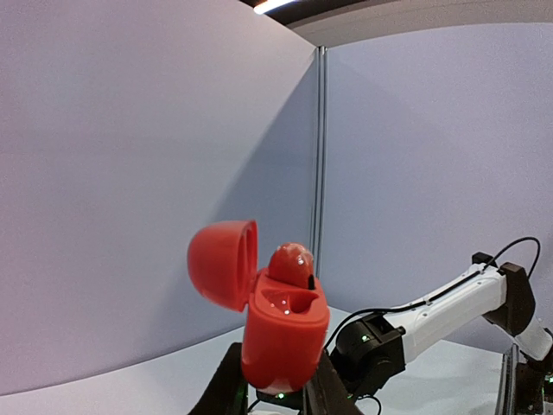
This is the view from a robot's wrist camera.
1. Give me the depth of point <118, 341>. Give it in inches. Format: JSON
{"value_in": 21.4}
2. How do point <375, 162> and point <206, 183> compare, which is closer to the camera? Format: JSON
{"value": "point <206, 183>"}
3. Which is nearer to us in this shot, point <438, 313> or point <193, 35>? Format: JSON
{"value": "point <438, 313>"}
